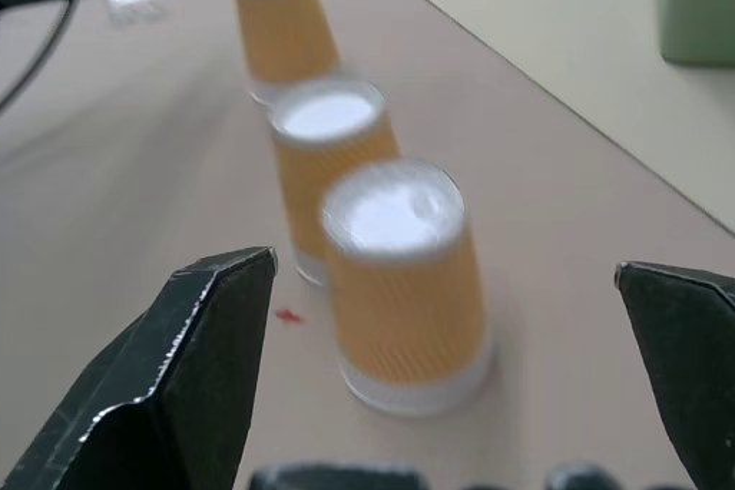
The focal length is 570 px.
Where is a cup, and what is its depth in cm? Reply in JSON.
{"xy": [411, 325], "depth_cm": 20.2}
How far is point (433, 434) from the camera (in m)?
0.230
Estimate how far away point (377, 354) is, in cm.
21.5
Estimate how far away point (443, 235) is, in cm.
19.4
